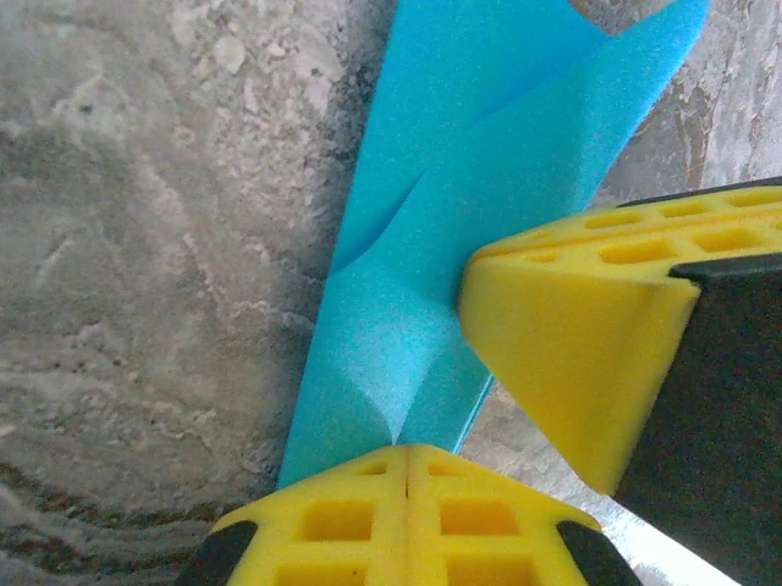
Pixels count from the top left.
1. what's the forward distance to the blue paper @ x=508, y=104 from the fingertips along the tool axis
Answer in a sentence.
The remaining forward travel before the fingers are even with the blue paper @ x=508, y=104 is 25 mm.
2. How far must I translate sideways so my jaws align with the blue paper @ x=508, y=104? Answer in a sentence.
The horizontal offset in the image from the tool tip to the blue paper @ x=508, y=104 is 19 mm to the right.
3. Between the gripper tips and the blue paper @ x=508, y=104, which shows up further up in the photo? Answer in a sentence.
In the photo, the blue paper @ x=508, y=104 appears further up.
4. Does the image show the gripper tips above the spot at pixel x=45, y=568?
Yes.
